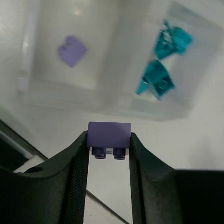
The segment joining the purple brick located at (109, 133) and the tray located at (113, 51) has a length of 16 centimeters.
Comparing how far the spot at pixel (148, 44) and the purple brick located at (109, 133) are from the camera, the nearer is the purple brick located at (109, 133).
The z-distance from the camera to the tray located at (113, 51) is 26 centimeters.
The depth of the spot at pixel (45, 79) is 26 centimeters.
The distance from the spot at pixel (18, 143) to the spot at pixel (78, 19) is 21 centimeters.
